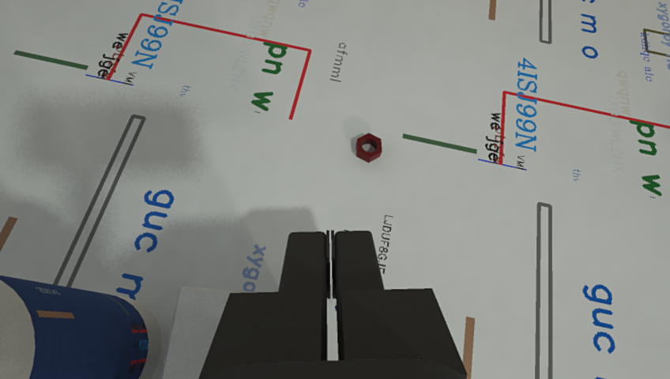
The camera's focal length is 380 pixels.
What's the distance to the nut from the camera position? Answer in a sentence.
I'd say 20.3 cm.
Which way is the nut from the gripper, left or right? Tell me briefly.
Right!
What left-right shift would put the TCP in line with point (615, 195)? Tell me briefly.
Around 15.6 cm to the right.
Point (295, 185) is the target. How far do I shift sideways and vertically to align? Answer in a sentence.
Jog 1.8 cm to the left and 0.1 cm up.
What's the approach-axis offset to point (408, 284) from the fingertips? Tell me briefly.
Approximately 2.9 cm.
Say whether point (408, 284) is left of the gripper. Answer yes or no.
No.
